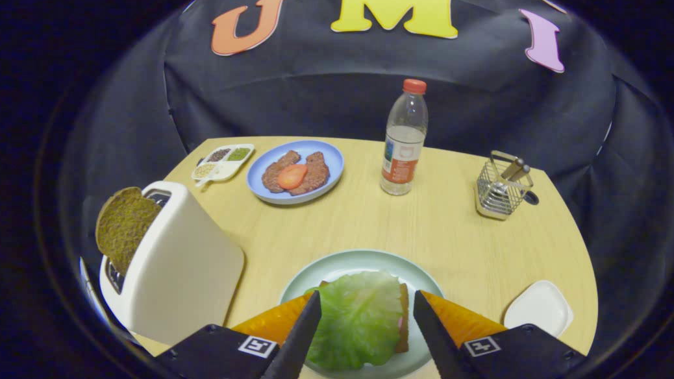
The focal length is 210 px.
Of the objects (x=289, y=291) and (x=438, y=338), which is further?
(x=289, y=291)

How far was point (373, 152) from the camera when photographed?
511 mm

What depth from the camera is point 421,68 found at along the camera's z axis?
467 mm

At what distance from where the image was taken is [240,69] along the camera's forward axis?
21.19 inches

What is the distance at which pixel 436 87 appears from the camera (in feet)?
1.62

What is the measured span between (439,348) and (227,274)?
0.27 meters

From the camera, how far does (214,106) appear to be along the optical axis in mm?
640

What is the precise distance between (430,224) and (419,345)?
8.81 inches

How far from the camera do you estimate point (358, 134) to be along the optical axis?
2.201 feet

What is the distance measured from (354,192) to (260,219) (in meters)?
0.19

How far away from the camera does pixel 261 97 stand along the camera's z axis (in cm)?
61.9

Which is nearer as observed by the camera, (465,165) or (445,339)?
(445,339)

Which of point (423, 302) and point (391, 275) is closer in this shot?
point (423, 302)

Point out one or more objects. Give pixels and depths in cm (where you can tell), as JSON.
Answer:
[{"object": "small white tray", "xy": [539, 307]}, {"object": "water bottle", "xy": [403, 140]}, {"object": "wire utensil holder", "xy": [500, 187]}, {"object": "blue plate", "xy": [334, 161], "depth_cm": 45.1}, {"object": "small divided dish", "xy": [223, 159], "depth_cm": 49.4}, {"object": "green lettuce leaf", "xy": [359, 320], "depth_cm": 18.4}]

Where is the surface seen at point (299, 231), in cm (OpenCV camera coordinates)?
(-6.3, 7.7, 33.3)

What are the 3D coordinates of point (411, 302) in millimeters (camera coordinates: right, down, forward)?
(87, 162, 212)

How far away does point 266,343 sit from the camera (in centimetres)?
6.1

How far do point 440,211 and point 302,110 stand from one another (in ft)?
1.81
